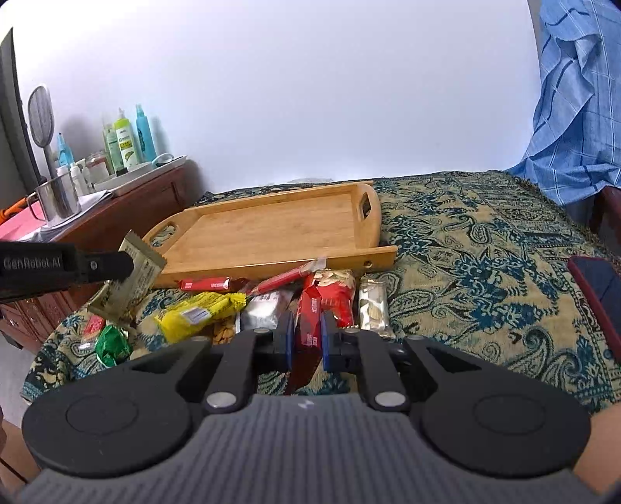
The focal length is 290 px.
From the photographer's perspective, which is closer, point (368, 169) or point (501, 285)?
point (501, 285)

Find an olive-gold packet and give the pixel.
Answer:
[130,283]

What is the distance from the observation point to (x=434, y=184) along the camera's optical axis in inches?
21.28

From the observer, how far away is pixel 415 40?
528 millimetres

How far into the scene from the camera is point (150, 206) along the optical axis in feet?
1.987

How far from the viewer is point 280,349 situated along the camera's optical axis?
91mm

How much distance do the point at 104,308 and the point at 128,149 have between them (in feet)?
2.272

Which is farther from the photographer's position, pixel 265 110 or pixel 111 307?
pixel 265 110

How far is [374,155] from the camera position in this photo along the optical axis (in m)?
0.690

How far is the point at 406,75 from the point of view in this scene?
0.579 m

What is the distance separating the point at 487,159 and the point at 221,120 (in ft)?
2.364

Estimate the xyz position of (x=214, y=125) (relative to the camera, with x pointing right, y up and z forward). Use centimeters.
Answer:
(-25.7, 33.7, 72.1)

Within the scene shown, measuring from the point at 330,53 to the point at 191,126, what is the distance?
431mm

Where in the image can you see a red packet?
(309, 322)

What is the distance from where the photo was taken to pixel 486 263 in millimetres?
275

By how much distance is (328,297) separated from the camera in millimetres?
231

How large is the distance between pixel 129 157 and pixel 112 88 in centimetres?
32.2

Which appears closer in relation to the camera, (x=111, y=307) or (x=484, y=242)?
(x=111, y=307)

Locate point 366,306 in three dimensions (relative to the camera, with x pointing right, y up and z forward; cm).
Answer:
(5.0, -5.1, 23.8)
